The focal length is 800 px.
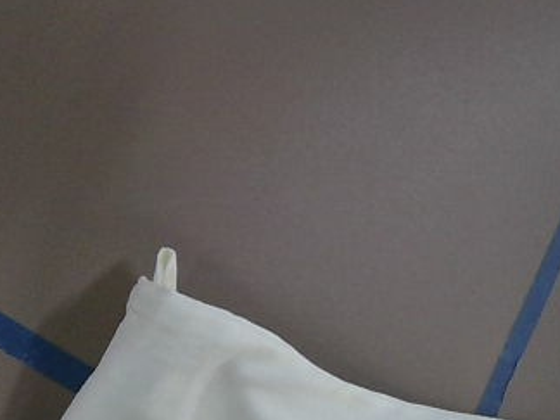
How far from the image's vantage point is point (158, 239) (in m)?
0.277

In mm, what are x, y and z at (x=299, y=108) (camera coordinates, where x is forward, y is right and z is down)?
(306, 7, -38)

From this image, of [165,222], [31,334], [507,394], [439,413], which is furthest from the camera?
[507,394]

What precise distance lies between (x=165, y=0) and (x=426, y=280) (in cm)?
14.5

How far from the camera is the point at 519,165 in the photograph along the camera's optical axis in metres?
0.344

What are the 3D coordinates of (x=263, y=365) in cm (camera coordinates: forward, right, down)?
(26.8, -0.6, 5.2)

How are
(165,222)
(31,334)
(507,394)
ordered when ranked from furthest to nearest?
(507,394) > (165,222) > (31,334)

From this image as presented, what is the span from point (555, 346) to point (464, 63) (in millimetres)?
124

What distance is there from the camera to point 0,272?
0.255 metres

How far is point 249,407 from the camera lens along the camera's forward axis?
26.5cm

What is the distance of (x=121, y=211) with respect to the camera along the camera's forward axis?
273 millimetres

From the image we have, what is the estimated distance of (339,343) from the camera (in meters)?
0.297

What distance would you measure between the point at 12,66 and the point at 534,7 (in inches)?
8.74

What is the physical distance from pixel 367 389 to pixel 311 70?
4.79 inches

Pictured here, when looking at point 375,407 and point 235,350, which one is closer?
point 235,350

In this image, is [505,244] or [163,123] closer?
[163,123]

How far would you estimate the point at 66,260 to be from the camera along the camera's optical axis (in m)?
0.263

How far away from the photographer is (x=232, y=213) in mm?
289

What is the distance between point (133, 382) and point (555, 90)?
8.75 inches

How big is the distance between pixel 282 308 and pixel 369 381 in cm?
4.4

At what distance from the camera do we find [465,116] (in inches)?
13.23

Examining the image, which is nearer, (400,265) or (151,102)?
(151,102)

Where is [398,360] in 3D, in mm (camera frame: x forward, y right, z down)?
(307, 45, 57)
